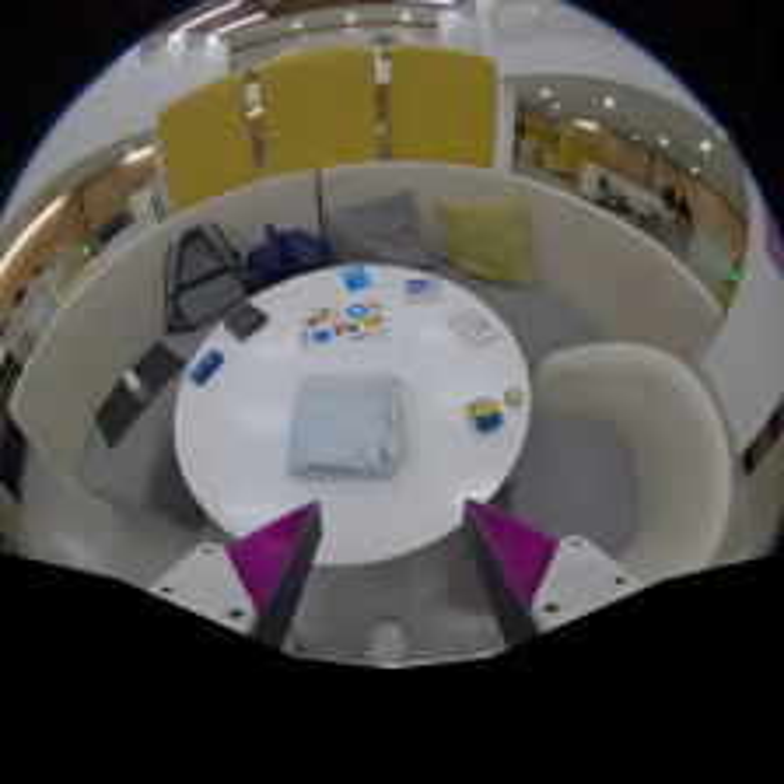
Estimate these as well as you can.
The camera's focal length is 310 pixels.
Q: How wide is the folded grey cloth towel at pixel (348, 428) from the gripper's point of view?
A: ~18.9 cm.
Q: So how far is the round white worktop at pixel (246, 439) from the folded grey cloth towel at pixel (348, 428)?
A: ~21.4 cm.
